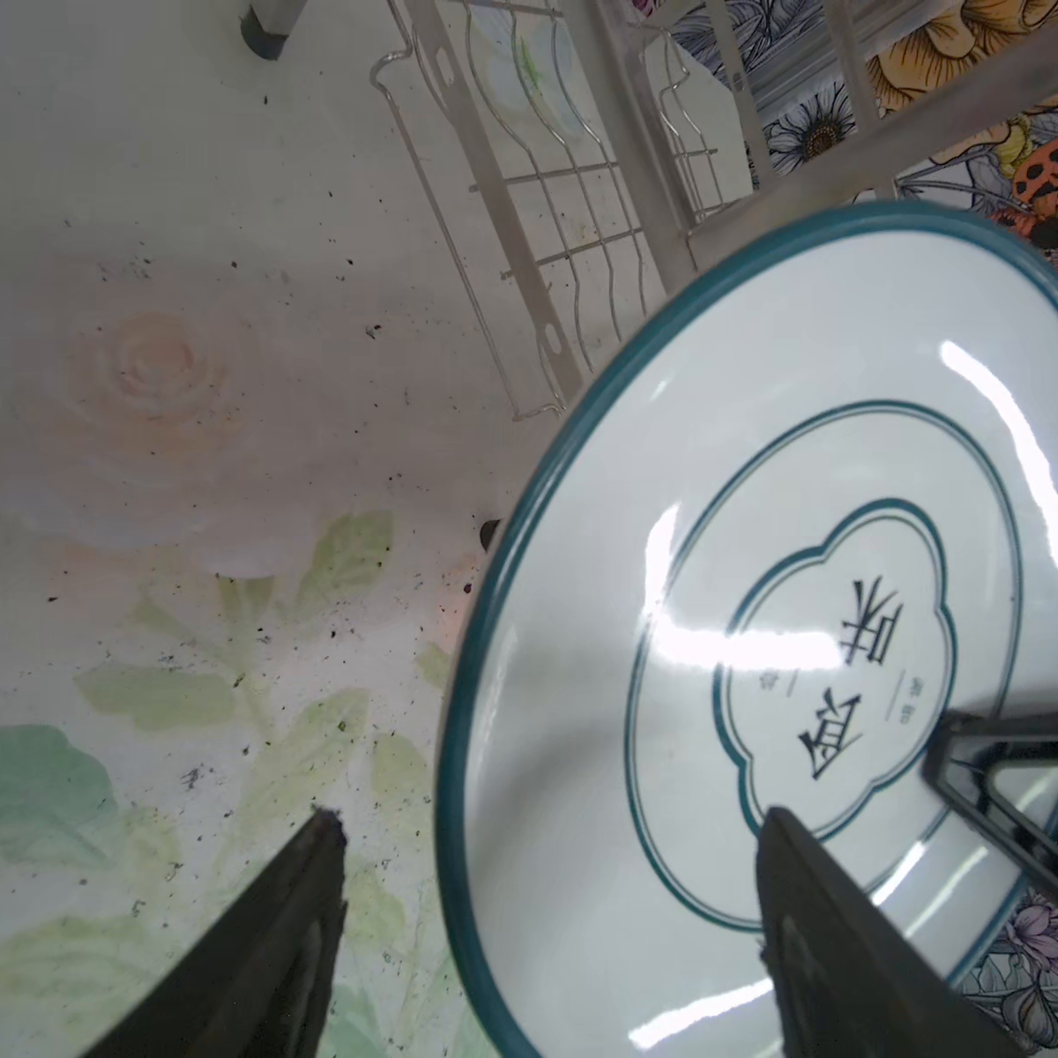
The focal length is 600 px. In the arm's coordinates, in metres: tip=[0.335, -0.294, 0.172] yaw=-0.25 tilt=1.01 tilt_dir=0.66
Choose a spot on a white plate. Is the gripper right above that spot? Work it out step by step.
White plate: at (814, 548)
Spot straight below the gripper: (536, 850)
Offset right in the image: about 0.049 m
Offset up in the image: about 0.049 m
Image right, in the arm's axes = (cos(yaw), sin(yaw)) = (cos(-0.25), sin(-0.25)) = (0.969, -0.247)
Image up, in the arm's axes = (-sin(yaw), cos(yaw)) = (0.247, 0.969)
Move = offset right * image right + offset up * image up = 0.049 * (0.969, -0.247) + 0.049 * (0.247, 0.969) = (0.060, 0.035) m
Goal = tip + move = (0.335, -0.294) + (0.060, 0.035) = (0.395, -0.259) m
Length of the move = sqrt(0.060^2 + 0.035^2) = 0.069 m
Lined up (within 0.02 m)? 0.069 >= 0.02, so no
